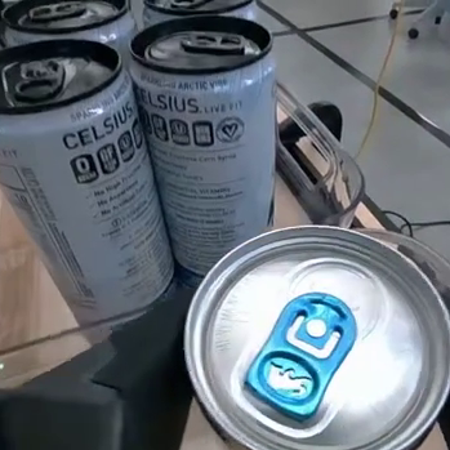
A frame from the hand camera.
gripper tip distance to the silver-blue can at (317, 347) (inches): 1
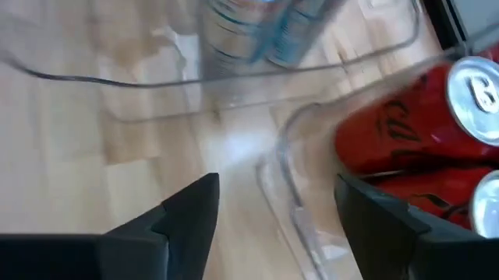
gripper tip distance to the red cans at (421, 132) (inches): 5
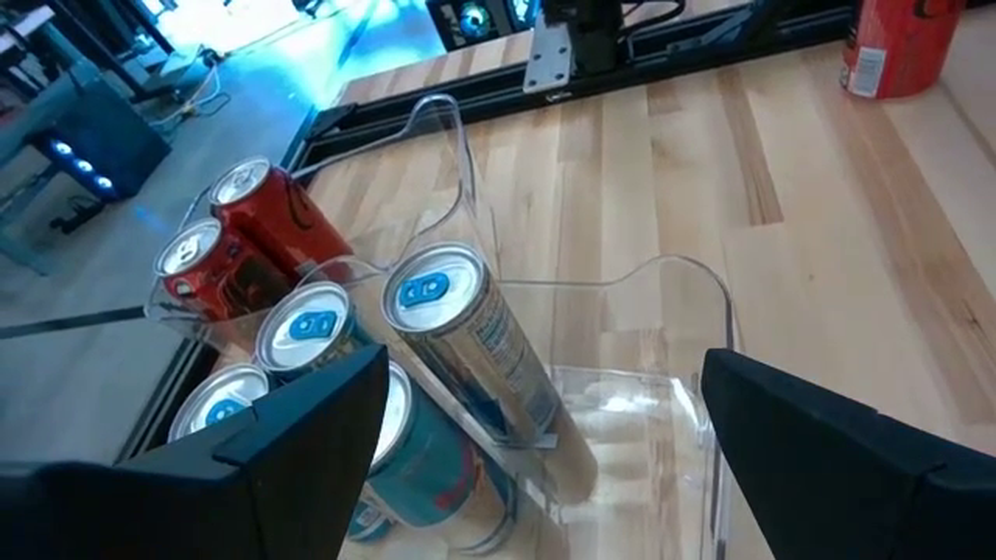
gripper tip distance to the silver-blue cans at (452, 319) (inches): 5
